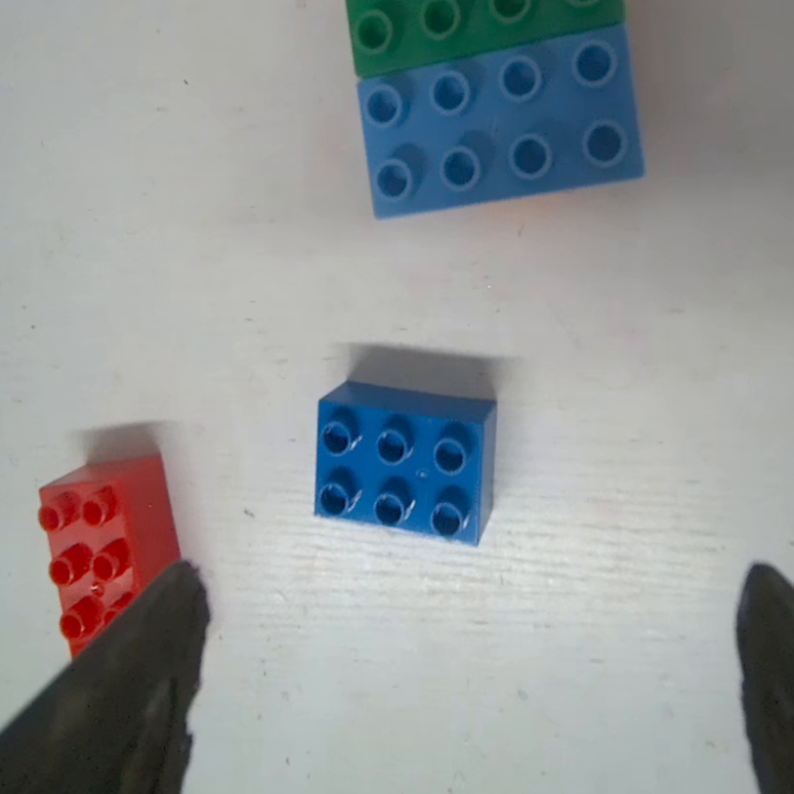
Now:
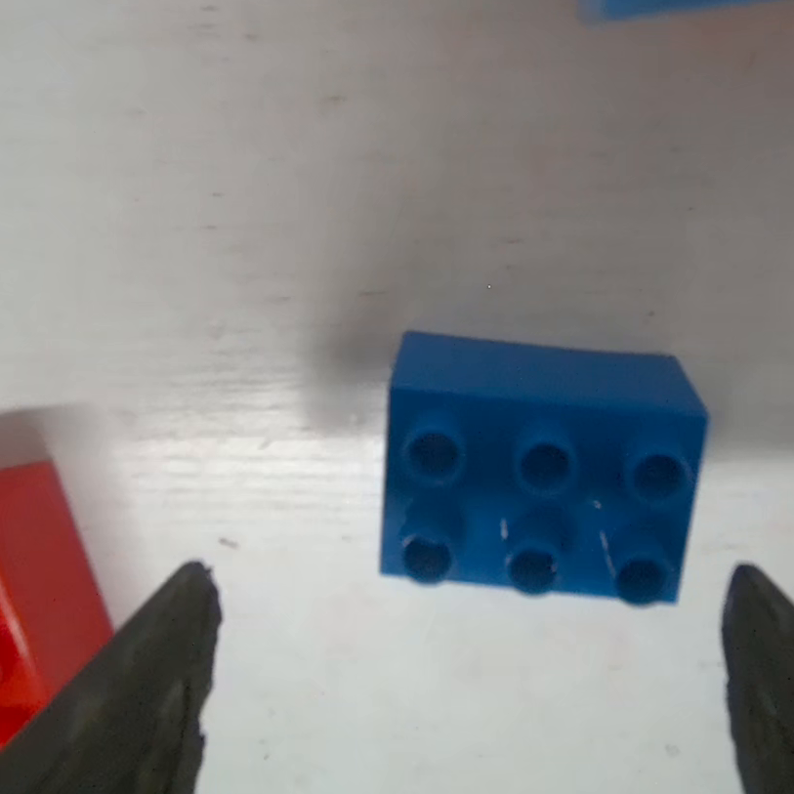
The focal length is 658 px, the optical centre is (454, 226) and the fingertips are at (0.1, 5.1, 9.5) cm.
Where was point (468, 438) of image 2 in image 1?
[352, 429]
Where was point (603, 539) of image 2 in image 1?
[425, 497]
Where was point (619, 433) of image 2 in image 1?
[428, 428]
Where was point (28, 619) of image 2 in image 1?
[137, 541]
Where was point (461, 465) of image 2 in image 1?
[350, 446]
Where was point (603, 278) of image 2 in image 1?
[451, 352]
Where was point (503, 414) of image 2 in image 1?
[371, 418]
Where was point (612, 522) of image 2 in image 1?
[430, 486]
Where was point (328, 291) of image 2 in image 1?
[306, 357]
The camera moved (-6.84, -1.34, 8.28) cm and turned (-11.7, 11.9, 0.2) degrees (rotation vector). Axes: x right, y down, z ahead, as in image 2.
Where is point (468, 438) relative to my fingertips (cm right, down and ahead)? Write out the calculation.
Same point in image 1: (352, 429)
Lens distortion: small
Without the rotation = (352, 429) rotated by (11.7, -11.9, -0.2) degrees = (213, 296)
Parallax in x = 213 − 468 = -255 px
Pixels from centre = 213 − 454 = -241 px
Depth = (focal length × move right − pixels from centre × move ahead) ÷ parallax = (658 × (-6.84) − (-241) × 8.28) ÷ (-255) = (-4500.72 − (-1995.48)) ÷ (-255) = -2505.24 ÷ (-255) = 9.8 cm
Right of the camera ≈ 0.2 cm
Down from the camera ≈ 3.0 cm
Offset = (right, down, depth) − fingertips = (0.2, 3.0, 9.8) − (0.1, 5.1, 9.5) = (0.1, -2.1, 0.3) cm
Would closing now pinch that exact spot? maybe
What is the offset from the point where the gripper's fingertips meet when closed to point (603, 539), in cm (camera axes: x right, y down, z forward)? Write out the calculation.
Same point in image 1: (425, 497)
Lens distortion: small
Without the rotation = (425, 497) rotated by (11.7, -11.9, -0.2) degrees = (291, 356)
Parallax in x = 291 − 603 = -312 px
Pixels from centre = 291 − 454 = -163 px
Depth = (focal length × move right − pixels from centre × move ahead) ÷ parallax = (658 × (-6.84) − (-163) × 8.28) ÷ (-312) = (-4500.72 − (-1349.64)) ÷ (-312) = -3151.08 ÷ (-312) = 10.1 cm
Right of the camera ≈ 2.3 cm
Down from the camera ≈ 4.5 cm
Offset = (right, down, depth) − fingertips = (2.3, 4.5, 10.1) − (0.1, 5.1, 9.5) = (2.2, -0.6, 0.6) cm
Would closing now pinch that exact spot? maybe
